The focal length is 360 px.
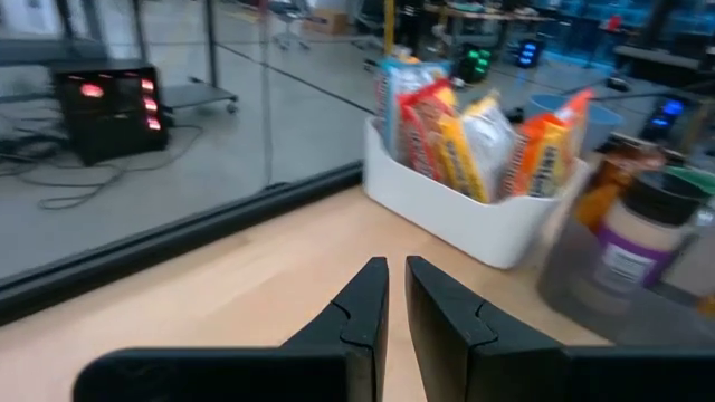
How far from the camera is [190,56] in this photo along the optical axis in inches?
129.25

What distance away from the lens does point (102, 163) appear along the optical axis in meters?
1.958

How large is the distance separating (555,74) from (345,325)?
551.9 centimetres

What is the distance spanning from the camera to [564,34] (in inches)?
176.76

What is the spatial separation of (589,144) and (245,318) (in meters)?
0.563

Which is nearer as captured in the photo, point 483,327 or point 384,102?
point 483,327

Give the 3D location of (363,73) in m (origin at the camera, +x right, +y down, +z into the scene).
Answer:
(0.039, -1.633, 4.487)

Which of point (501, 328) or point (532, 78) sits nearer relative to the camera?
point (501, 328)

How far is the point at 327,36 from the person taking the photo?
16.868 ft

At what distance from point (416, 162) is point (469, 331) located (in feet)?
0.934

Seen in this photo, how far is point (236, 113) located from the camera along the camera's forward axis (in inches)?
111.03

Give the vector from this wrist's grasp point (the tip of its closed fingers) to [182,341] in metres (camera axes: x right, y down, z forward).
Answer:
(-0.117, 0.063, 0.107)

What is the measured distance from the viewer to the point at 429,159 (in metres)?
0.327

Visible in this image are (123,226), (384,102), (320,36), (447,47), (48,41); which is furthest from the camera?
(320,36)

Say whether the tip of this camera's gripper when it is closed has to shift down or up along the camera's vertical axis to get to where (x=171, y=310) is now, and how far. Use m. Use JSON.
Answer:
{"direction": "down", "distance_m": 0.050}

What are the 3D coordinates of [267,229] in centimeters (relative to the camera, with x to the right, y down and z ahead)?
(-8.2, 2.2, 31.9)

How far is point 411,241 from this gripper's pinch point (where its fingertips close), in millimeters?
229

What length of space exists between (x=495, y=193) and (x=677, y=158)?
0.529m

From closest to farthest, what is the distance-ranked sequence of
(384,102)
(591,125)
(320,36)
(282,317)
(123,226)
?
(282,317) < (384,102) < (591,125) < (123,226) < (320,36)

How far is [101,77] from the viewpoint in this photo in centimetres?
183.9

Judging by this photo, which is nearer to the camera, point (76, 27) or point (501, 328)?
point (501, 328)

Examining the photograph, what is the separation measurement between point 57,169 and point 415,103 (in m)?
2.227

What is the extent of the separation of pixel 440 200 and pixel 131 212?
172.8cm

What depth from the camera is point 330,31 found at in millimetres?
5132

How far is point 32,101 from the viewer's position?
2076 mm

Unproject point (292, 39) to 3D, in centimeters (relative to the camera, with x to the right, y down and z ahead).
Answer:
(-100.6, -243.2, 531.1)

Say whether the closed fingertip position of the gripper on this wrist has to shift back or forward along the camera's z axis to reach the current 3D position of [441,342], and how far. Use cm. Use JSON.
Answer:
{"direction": "back", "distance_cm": 3.5}
